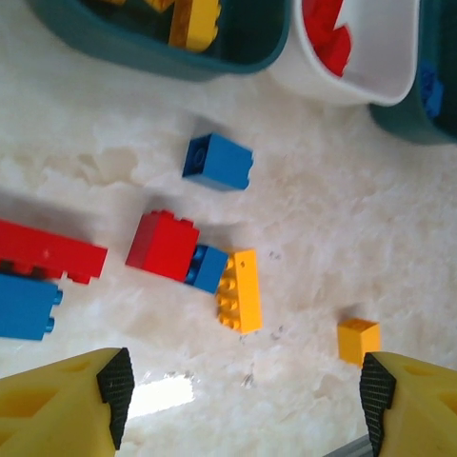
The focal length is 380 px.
Input: In a horizontally flipped copy of this photo, is the blue brick at x=9, y=307 to the left or right of the chunky yellow-orange plastic brick at x=238, y=300?
Output: right
Input: Would someone who claims the blue brick at x=9, y=307 lies right of the image centre be mistaken?
Output: yes
Input: To crop this photo so the chunky yellow-orange plastic brick at x=238, y=300 stays in but the small red plastic lego brick at x=165, y=242 is cut off, which side should I trim from, left or right?
Output: left
